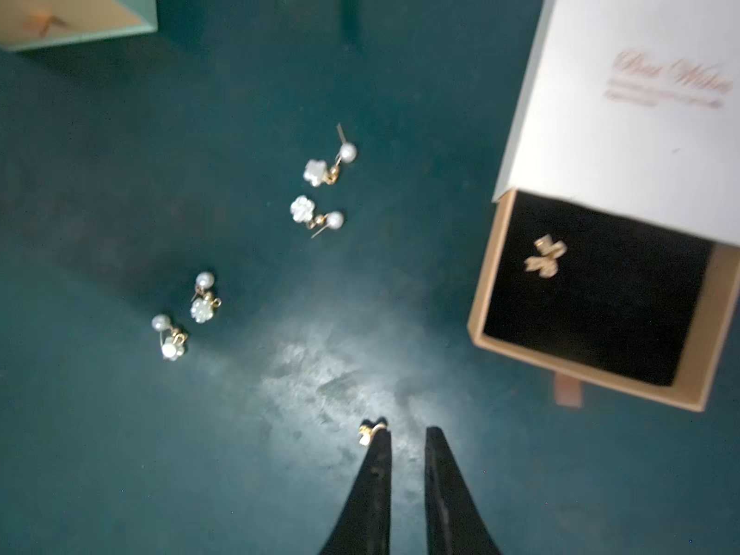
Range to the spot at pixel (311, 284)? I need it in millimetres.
173 mm

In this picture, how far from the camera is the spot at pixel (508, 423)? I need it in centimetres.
15.5 cm

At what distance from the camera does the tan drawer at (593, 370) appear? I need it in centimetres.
12.7 cm

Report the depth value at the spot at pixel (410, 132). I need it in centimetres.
15.9 cm

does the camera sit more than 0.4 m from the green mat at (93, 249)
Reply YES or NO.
NO

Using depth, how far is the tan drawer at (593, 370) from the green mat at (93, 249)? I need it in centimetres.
27.3 cm

